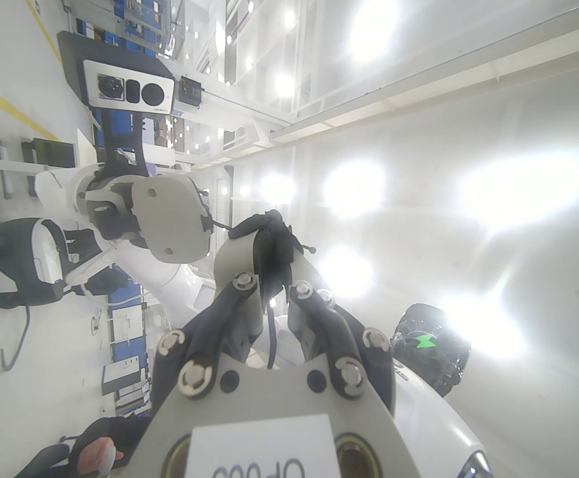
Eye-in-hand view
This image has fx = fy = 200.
distance camera the surface at (62, 337)
=> 8.2 feet
Which is at a greater distance from the camera, the surface at (506, 38) or the surface at (77, 336)?
=> the surface at (77, 336)
Report the depth difference of the surface at (226, 52) with respect to the surface at (381, 160).
=> 5.4 feet
Estimate depth: the surface at (382, 26).
=> 11.0 feet
What depth does the camera see the surface at (514, 166) at?
=> 8.3 feet
